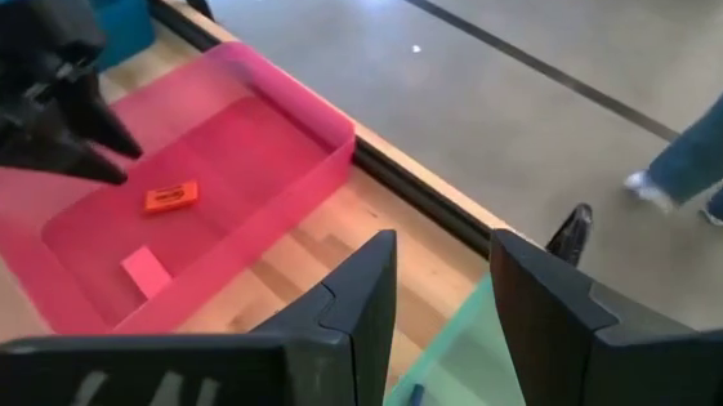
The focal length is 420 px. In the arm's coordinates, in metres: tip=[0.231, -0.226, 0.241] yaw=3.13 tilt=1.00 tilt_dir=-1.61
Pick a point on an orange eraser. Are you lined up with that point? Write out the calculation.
Orange eraser: at (168, 199)
Spot straight below the gripper: (410, 402)
Gap right in the picture ≈ -0.229 m
Gap up in the picture ≈ 0.163 m
Picture right, in the arm's axes = (cos(yaw), sin(yaw)) = (cos(3.13), sin(3.13)) = (-1.000, 0.012)
Picture up, in the arm's axes = (-sin(yaw), cos(yaw)) = (-0.012, -1.000)
Move = gap right * picture right + gap up * picture up = -0.229 * (-1.000, 0.012) + 0.163 * (-0.012, -1.000) = (0.227, -0.166) m
Goal = tip + move = (0.231, -0.226) + (0.227, -0.166) = (0.458, -0.392) m
Length of the move = sqrt(0.227^2 + (-0.166)^2) = 0.281 m
Lined up (within 0.02 m)? 0.281 >= 0.02, so no
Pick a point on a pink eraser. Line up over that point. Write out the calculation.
Pink eraser: at (142, 266)
Spot straight below the gripper: (410, 402)
Gap right in the picture ≈ -0.228 m
Gap up in the picture ≈ 0.097 m
Picture right, in the arm's axes = (cos(yaw), sin(yaw)) = (cos(3.13), sin(3.13)) = (-1.000, 0.012)
Picture up, in the arm's axes = (-sin(yaw), cos(yaw)) = (-0.012, -1.000)
Move = gap right * picture right + gap up * picture up = -0.228 * (-1.000, 0.012) + 0.097 * (-0.012, -1.000) = (0.227, -0.100) m
Goal = tip + move = (0.231, -0.226) + (0.227, -0.100) = (0.458, -0.326) m
Length of the move = sqrt(0.227^2 + (-0.100)^2) = 0.248 m
Already lined up (within 0.02 m)? 0.248 >= 0.02, so no
